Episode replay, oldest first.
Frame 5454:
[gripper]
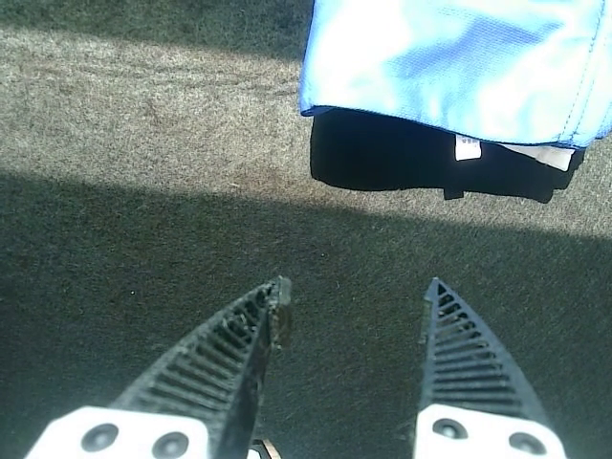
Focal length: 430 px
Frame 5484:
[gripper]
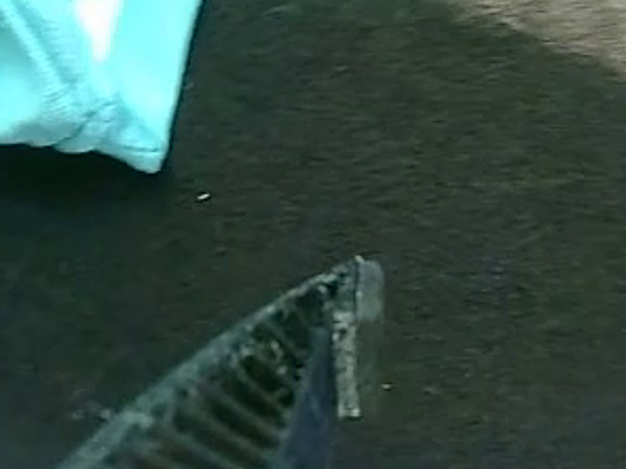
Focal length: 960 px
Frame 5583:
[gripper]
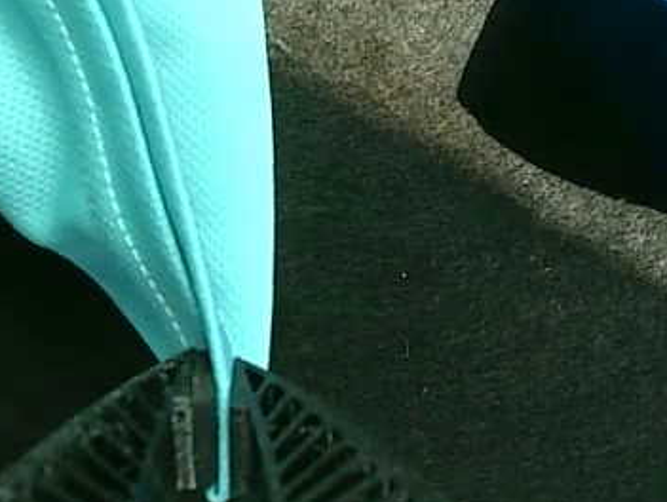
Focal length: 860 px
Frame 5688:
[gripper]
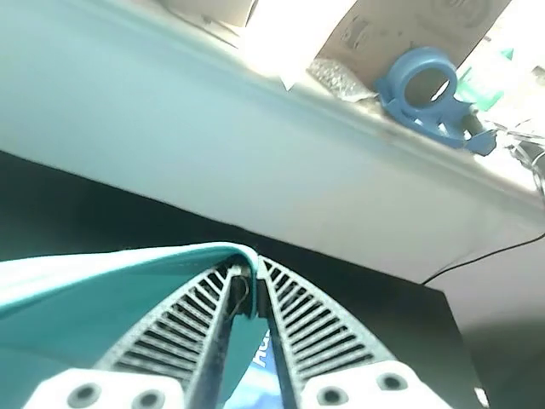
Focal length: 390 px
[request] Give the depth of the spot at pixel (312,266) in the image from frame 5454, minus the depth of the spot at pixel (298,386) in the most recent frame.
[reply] 0.185 m
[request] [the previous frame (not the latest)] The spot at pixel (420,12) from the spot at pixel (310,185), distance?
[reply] 0.050 m
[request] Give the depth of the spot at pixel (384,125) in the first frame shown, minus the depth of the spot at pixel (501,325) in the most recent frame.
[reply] -0.556 m
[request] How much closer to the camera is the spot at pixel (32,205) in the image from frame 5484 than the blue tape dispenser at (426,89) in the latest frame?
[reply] 0.314 m
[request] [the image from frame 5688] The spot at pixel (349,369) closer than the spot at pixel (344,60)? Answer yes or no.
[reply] yes
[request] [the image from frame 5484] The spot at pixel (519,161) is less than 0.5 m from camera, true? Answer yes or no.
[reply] yes
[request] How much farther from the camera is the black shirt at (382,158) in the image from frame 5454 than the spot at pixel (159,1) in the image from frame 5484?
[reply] 0.042 m
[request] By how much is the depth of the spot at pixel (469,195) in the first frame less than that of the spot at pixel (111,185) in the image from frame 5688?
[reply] 0.308 m
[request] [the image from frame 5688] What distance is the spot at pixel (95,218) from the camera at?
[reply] 0.527 m
